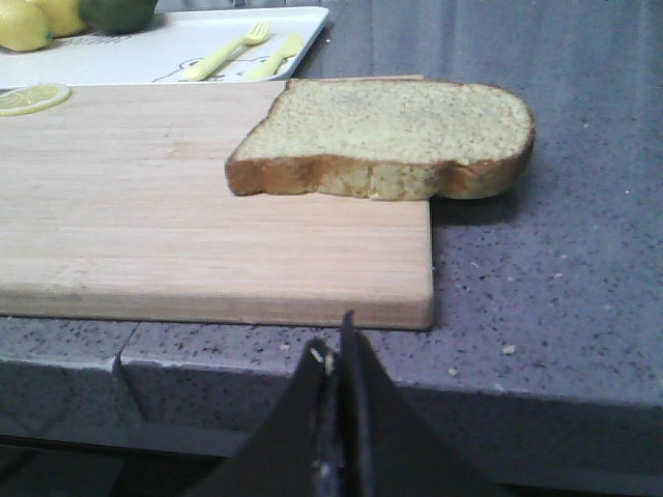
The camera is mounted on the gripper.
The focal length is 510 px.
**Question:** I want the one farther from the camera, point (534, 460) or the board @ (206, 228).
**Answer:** It would be the board @ (206, 228).

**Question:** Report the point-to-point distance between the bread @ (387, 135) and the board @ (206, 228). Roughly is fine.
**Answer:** About 10 centimetres, straight-line.

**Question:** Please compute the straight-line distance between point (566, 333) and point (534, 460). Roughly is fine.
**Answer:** Looks like 5 centimetres.

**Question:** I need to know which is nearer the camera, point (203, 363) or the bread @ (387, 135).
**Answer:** point (203, 363)

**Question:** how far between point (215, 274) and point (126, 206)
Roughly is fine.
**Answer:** That's roughly 8 centimetres.

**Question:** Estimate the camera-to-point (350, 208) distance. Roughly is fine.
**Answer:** Estimated at 23 centimetres.

